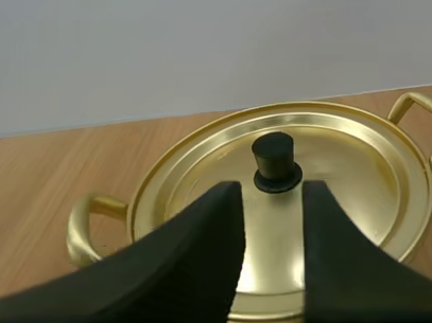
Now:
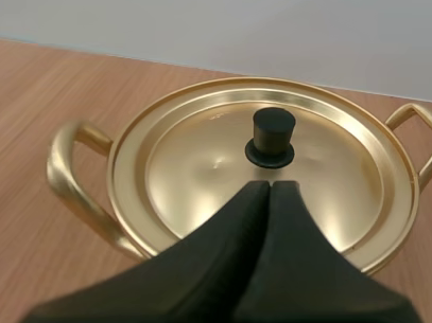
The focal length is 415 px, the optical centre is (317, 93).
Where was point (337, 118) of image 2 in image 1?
[338, 125]
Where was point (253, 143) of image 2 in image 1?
[259, 173]
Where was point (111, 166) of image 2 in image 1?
[131, 228]
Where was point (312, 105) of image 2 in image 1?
[311, 120]
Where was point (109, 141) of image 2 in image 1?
[125, 205]
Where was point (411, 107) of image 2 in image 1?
[407, 96]
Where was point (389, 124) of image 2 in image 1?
[391, 118]
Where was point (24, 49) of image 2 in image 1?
[42, 137]
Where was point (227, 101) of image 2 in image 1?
[228, 138]
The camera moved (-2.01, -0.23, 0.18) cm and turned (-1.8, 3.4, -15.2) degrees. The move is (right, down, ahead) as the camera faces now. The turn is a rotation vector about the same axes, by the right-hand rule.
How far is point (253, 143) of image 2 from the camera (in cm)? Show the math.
In image 1: (259, 173)
Lens distortion: small
With the camera's turn undone = (259, 173) rotated by (1.8, -3.4, 15.2) degrees = (217, 139)
Disparity in x = 217 - 253 = -36 px
Pixels from centre = 217 - 317 = -100 px
Depth = (focal length × move right - pixels from centre × move ahead) / disparity = (415 × (-2.01) - (-100) × 0.18) / (-36) = (-834.15 - (-18)) / (-36) = -816.15 / (-36) = 22.7 cm
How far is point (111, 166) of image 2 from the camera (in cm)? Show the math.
In image 1: (131, 228)
Lens distortion: small
With the camera's turn undone = (131, 228) rotated by (1.8, -3.4, 15.2) degrees = (74, 160)
Disparity in x = 74 - 111 = -37 px
Pixels from centre = 74 - 317 = -243 px
Depth = (focal length × move right - pixels from centre × move ahead) / disparity = (415 × (-2.01) - (-243) × 0.18) / (-37) = (-834.15 - (-43.74)) / (-37) = -790.41 / (-37) = 21.4 cm
